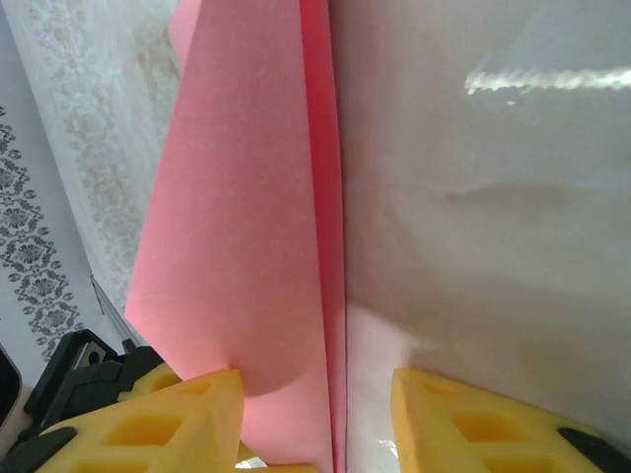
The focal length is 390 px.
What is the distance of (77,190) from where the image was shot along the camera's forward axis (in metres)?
0.440

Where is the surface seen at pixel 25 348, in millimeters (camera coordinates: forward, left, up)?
(606, 460, -171)

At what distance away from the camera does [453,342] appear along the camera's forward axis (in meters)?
0.078

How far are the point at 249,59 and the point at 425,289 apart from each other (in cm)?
5.6

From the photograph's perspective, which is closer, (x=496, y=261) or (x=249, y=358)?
(x=496, y=261)

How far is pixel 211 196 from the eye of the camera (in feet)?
0.270

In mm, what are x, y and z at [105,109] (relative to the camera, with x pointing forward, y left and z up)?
(235, 128, 80)

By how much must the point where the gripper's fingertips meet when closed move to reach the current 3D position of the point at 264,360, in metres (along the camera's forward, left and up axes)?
(0.007, 0.014, 0.004)

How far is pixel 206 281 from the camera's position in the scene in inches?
3.58

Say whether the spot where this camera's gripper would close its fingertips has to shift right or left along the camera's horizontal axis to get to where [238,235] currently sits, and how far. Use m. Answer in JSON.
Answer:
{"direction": "left", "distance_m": 0.018}

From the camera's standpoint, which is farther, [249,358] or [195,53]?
[249,358]

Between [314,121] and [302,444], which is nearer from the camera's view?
[314,121]

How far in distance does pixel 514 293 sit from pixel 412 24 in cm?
4.8

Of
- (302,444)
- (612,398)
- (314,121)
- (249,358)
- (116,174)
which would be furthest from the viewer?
(116,174)

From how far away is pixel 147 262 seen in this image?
3.56 inches

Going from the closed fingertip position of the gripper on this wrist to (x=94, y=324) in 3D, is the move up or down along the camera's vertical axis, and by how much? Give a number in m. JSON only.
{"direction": "down", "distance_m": 0.109}

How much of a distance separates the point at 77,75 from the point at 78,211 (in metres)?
0.273

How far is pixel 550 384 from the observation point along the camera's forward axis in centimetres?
6.5

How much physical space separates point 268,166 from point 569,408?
0.227 ft

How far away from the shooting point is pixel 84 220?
47.2 centimetres

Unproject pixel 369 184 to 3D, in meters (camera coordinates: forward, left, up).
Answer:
(0.083, -0.011, 0.012)

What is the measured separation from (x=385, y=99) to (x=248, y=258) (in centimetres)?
4.4

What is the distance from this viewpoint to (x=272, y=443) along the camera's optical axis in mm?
123

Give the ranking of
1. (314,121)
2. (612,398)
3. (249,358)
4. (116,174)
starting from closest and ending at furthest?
(612,398) < (314,121) < (249,358) < (116,174)

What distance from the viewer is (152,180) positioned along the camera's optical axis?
0.204 metres

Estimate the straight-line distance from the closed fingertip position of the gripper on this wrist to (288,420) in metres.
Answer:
0.029
